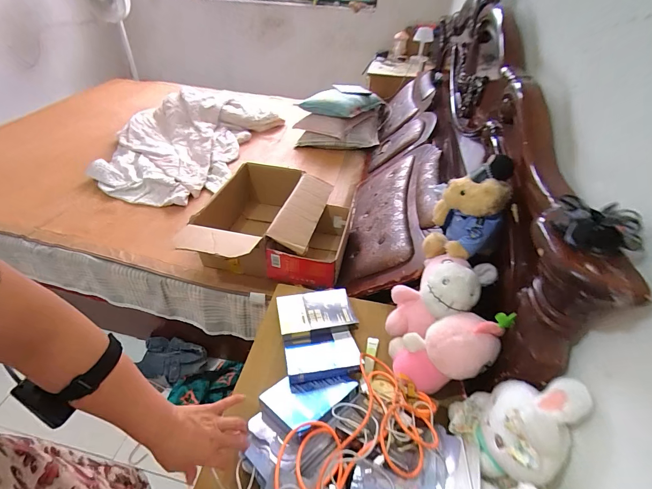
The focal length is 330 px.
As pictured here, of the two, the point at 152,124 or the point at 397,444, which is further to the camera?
the point at 152,124

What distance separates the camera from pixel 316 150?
176.0 cm

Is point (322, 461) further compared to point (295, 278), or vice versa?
point (295, 278)

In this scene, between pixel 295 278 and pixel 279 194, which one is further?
pixel 279 194

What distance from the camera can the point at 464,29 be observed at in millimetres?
1471

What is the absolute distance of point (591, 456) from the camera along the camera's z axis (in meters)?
0.425

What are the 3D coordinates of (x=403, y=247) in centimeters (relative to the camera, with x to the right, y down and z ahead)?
(20.4, 0.6, 87.3)

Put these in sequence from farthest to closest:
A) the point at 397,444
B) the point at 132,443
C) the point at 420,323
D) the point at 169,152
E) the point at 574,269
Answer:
1. the point at 169,152
2. the point at 132,443
3. the point at 420,323
4. the point at 397,444
5. the point at 574,269

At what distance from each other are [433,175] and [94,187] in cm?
136.7

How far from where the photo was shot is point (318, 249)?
110.5 centimetres

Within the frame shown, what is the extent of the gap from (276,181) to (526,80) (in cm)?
83.5

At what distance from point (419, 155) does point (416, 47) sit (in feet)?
4.931

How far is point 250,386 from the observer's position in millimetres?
670

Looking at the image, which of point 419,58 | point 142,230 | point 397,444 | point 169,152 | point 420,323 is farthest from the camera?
point 419,58

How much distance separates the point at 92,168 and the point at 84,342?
1.372m

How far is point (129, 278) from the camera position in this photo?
1.058 m

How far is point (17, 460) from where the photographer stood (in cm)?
33.7

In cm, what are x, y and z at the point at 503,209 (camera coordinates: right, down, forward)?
(36.8, -7.3, 68.9)

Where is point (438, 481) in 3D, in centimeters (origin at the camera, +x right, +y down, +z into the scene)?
(16.8, 35.5, 49.8)

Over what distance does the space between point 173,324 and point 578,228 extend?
4.282ft

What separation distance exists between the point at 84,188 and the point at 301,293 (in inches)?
46.65

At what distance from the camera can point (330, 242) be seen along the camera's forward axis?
111.8cm

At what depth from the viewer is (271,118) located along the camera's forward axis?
6.384 ft
